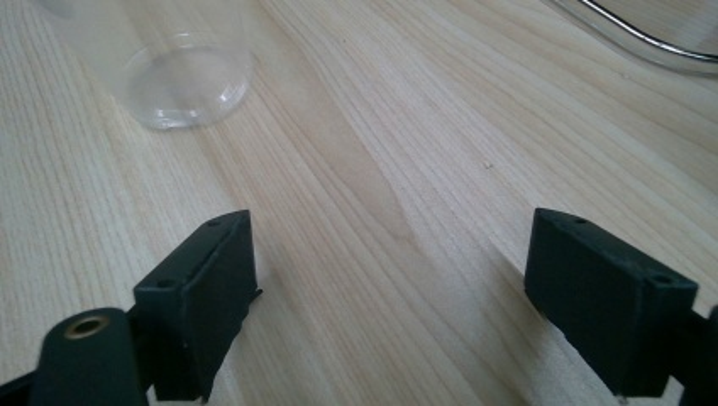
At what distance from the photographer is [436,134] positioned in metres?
0.13

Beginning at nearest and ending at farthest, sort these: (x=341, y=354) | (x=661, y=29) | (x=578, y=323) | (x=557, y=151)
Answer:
(x=578, y=323)
(x=341, y=354)
(x=557, y=151)
(x=661, y=29)

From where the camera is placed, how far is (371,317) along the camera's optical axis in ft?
0.32

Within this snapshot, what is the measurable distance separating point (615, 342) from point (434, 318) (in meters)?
0.04

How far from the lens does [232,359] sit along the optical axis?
0.305 ft

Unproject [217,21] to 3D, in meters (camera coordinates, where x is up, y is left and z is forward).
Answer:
(0.080, 0.062, 0.162)

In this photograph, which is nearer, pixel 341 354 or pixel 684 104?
pixel 341 354

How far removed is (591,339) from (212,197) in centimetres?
10.6

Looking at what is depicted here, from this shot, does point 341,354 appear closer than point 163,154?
Yes

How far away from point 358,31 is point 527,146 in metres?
0.09

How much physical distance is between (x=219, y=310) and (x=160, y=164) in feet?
0.24

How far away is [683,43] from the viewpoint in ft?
0.50

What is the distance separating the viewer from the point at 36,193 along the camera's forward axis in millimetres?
118

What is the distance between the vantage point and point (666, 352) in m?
0.06

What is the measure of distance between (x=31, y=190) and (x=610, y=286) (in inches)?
6.31

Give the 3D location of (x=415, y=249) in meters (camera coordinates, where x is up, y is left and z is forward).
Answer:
(-0.014, -0.017, 0.107)

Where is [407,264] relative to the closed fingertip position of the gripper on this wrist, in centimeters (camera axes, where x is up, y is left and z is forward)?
(-1.1, -0.5, -0.7)

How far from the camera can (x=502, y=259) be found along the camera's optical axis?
0.346 feet

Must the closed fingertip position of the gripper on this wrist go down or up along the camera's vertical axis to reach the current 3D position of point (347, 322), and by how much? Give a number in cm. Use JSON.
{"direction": "down", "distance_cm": 2.5}

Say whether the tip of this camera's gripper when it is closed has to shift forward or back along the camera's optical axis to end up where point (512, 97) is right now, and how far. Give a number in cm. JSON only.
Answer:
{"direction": "forward", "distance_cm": 2.5}

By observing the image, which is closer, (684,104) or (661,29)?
(684,104)

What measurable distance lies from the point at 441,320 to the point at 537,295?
0.03 m

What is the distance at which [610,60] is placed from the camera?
14.7 centimetres

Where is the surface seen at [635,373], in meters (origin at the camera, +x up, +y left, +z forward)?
(-0.029, -0.047, 0.062)

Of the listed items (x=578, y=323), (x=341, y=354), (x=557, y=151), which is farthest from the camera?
(x=557, y=151)

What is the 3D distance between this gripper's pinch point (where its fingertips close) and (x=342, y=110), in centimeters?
4.8

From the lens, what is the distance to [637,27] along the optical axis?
0.15 meters
